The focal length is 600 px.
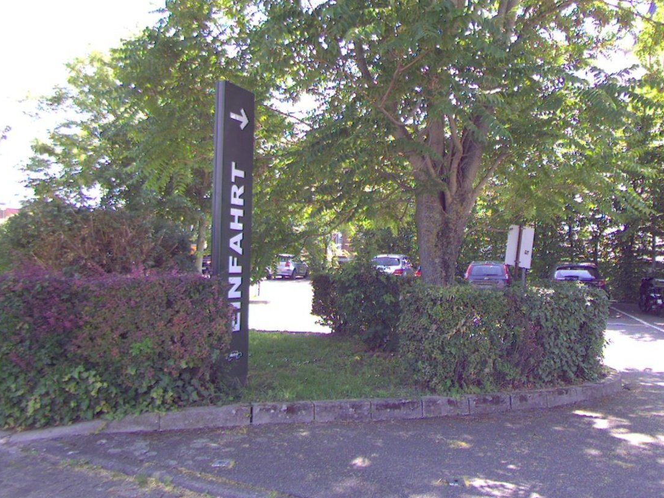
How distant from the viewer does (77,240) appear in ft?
18.7

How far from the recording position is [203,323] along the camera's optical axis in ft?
15.6

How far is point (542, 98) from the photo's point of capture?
5553mm

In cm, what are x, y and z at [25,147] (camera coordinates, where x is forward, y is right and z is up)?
(2526, -1259, 402)

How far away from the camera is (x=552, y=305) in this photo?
626 centimetres

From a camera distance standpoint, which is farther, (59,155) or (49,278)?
(59,155)

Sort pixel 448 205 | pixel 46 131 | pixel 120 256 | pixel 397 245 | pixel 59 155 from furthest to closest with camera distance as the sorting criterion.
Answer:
pixel 397 245
pixel 59 155
pixel 46 131
pixel 448 205
pixel 120 256

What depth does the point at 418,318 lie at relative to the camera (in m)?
5.54

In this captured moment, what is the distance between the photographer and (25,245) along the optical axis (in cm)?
545

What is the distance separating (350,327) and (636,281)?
15.3 metres

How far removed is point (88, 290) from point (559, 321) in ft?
15.2

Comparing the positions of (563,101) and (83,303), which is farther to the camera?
(563,101)

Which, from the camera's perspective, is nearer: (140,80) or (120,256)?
(120,256)

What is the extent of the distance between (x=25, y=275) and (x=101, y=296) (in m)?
0.59

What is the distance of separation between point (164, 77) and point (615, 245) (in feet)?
56.8

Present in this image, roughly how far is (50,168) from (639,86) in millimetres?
22573

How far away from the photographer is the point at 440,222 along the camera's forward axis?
8414mm

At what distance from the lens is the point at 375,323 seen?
787 centimetres

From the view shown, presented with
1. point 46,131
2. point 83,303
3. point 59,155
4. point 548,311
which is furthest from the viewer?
point 59,155

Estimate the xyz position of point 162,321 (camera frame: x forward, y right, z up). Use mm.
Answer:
(4657, -1288, -534)

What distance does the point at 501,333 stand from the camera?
6.00m

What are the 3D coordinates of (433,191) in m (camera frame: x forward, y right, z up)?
(7.63, 1.31, 0.71)

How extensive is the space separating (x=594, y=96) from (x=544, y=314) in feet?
7.13
